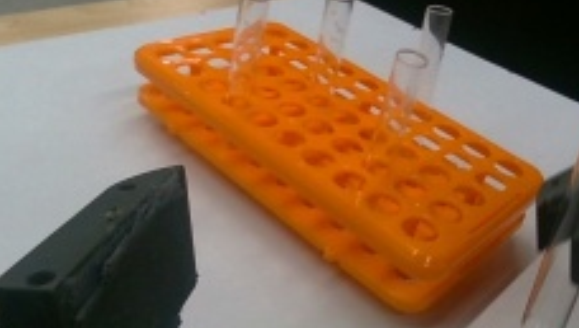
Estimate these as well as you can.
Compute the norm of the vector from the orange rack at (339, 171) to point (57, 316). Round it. It's about 9 inches.
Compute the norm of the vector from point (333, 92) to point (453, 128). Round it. It's about 3 inches.
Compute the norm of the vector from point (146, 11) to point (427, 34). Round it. It's about 14 inches.
